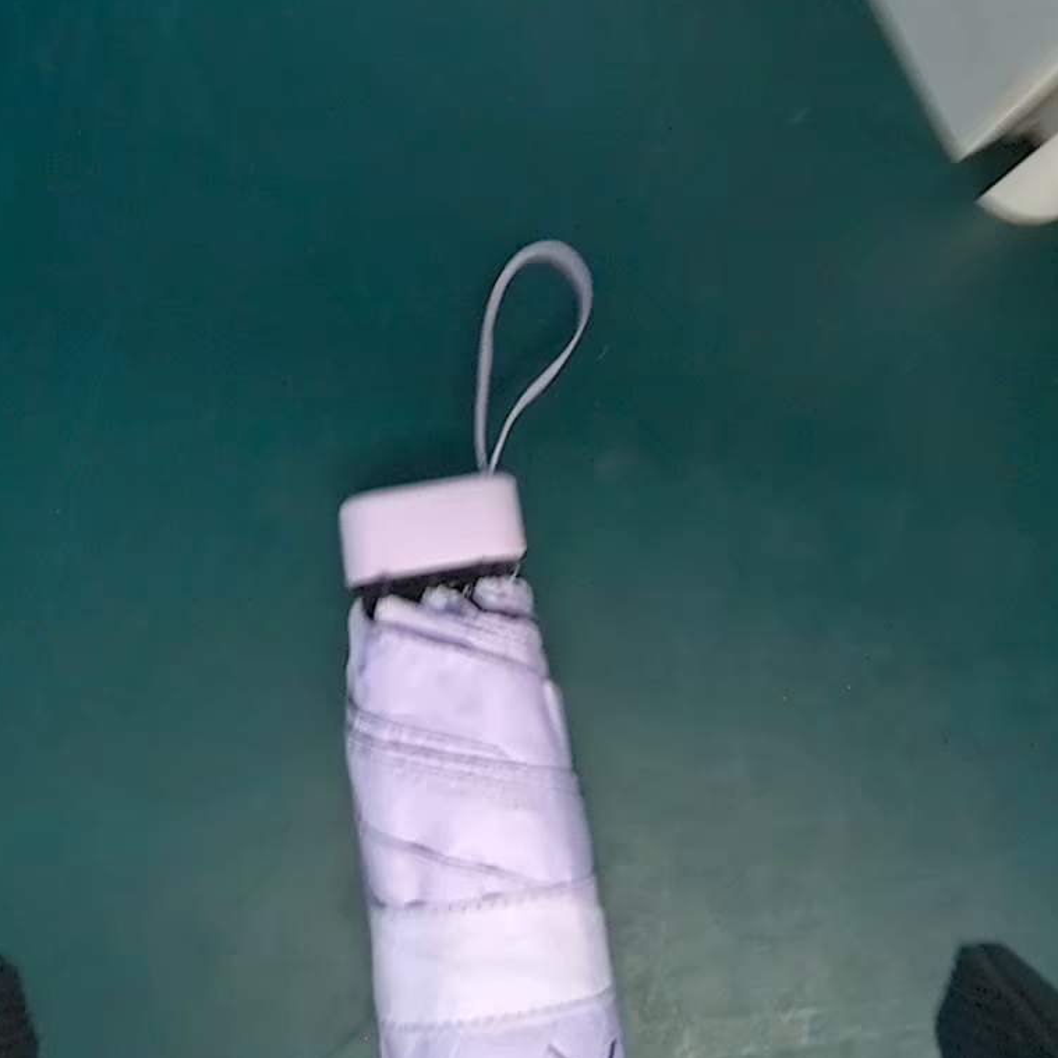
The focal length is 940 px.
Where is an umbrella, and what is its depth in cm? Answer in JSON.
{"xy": [499, 1040], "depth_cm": 24.6}
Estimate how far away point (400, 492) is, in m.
0.27
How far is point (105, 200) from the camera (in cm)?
31.7
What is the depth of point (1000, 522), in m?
0.29
